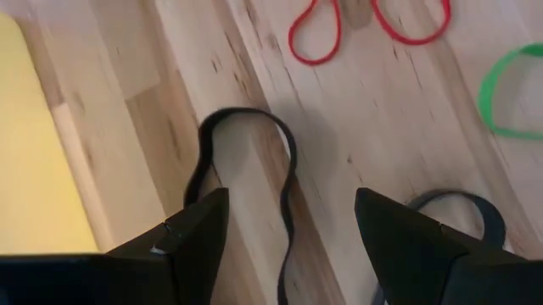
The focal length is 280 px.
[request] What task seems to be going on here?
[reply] The gripper seems to be picking up bands from a wooden surface.
[request] Now find how far the spot at (437,87) is from the spot at (495,241). (Unit: mm) No need to be exact. Return JSON.
[reply] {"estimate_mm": 77}
[request] Please compute the straight-line distance between the spot at (392,213) and the point located at (35,161). (Unit: mm) No need to be exact. Return JSON.
[reply] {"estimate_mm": 227}
[request] How far apart, point to point, are the spot at (220,177) and the spot at (387,83), in mm? No need to be exact. Return JSON.
[reply] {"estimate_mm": 103}
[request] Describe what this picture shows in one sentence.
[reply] A dark two-fingered gripper is above a wooden surface with several loose, colourful bands on it and a flat yellow object at the left edge.
[request] closer one? the point located at (35,161) / the spot at (512,252)
Return JSON.
[reply] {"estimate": "spot at (512,252)"}
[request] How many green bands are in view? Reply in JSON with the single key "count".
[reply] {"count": 1}
